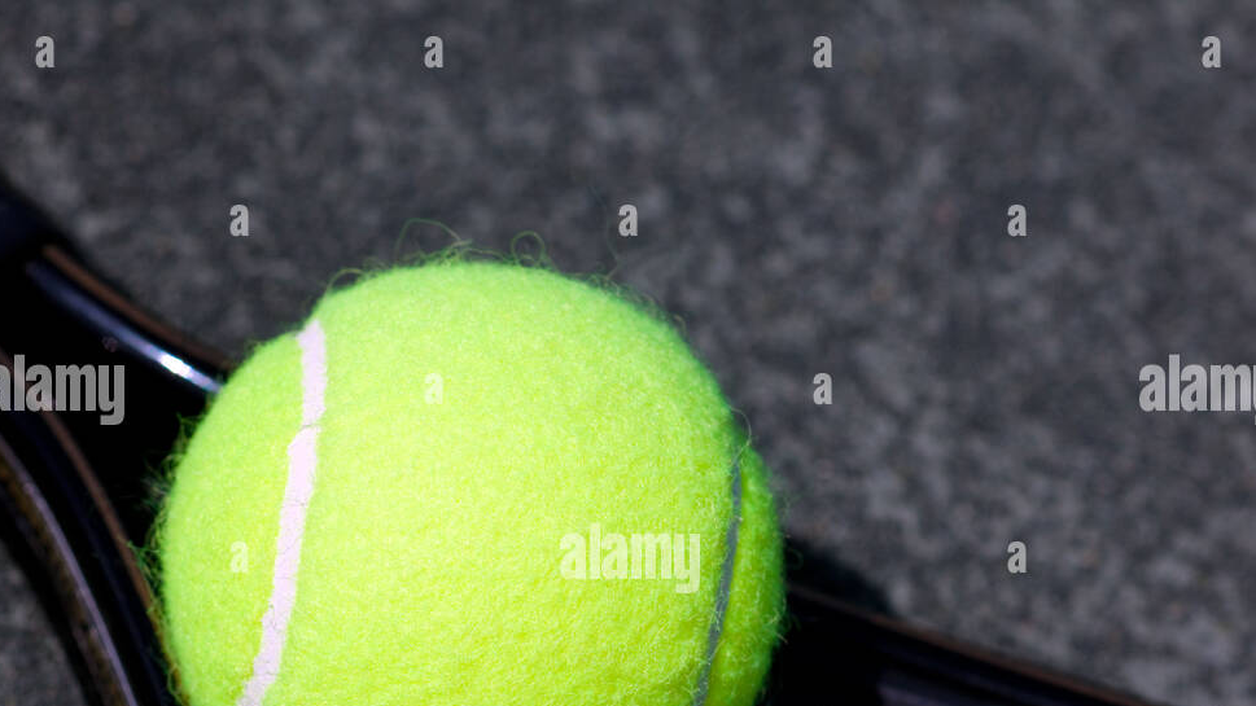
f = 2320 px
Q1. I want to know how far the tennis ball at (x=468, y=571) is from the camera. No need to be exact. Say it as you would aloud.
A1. twenty-four centimetres

